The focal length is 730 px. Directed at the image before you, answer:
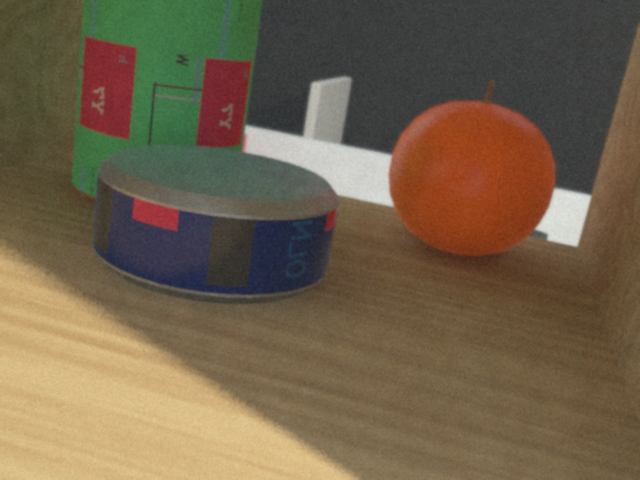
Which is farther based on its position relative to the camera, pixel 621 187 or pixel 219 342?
pixel 621 187

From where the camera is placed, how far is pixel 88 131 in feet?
0.995

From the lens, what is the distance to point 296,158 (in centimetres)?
138.1

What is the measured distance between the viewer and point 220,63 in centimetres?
29.6

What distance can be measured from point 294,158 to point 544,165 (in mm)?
1094

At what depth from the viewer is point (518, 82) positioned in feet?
9.515

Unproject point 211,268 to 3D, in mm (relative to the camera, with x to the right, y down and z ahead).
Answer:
(-34, 9, 226)

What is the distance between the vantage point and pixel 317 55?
10.698 ft

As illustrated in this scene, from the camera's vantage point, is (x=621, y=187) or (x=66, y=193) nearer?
(x=621, y=187)

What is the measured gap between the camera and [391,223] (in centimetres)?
36.4

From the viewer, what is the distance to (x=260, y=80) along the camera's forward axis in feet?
11.198

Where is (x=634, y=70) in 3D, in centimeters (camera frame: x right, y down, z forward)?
(14.3, -7.7, 33.2)

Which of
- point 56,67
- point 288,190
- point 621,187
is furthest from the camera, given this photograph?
point 56,67

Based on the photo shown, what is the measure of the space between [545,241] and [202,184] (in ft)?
0.700

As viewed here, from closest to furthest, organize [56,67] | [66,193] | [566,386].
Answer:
[566,386], [66,193], [56,67]

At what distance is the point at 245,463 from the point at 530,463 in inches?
2.69

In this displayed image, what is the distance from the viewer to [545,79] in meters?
2.853

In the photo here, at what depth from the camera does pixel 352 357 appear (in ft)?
0.696

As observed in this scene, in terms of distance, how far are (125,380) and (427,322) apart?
0.108m

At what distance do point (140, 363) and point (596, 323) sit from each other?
0.564 ft

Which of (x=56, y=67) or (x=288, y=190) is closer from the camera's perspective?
(x=288, y=190)

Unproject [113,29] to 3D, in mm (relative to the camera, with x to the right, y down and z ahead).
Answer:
(-81, -82, 286)

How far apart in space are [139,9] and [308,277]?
12.5 centimetres
